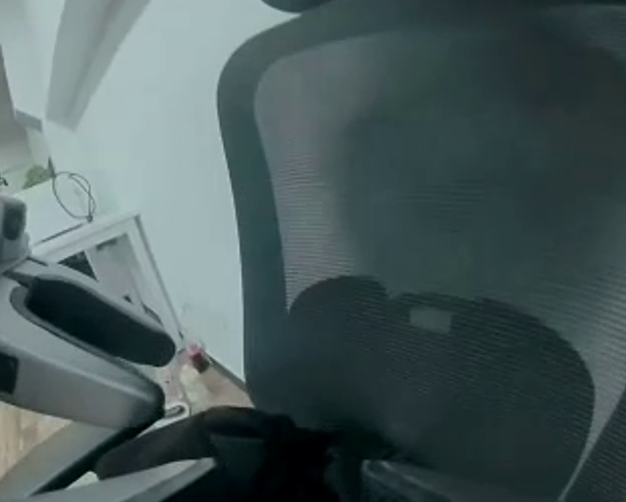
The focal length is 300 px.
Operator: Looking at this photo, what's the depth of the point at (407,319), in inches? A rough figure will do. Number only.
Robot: 10
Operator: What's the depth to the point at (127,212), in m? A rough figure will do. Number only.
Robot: 1.11
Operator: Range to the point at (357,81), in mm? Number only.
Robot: 270
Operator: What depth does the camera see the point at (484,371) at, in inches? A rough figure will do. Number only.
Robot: 8
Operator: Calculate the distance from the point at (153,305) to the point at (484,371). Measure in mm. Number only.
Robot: 1354
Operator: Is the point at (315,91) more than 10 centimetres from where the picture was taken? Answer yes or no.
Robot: yes
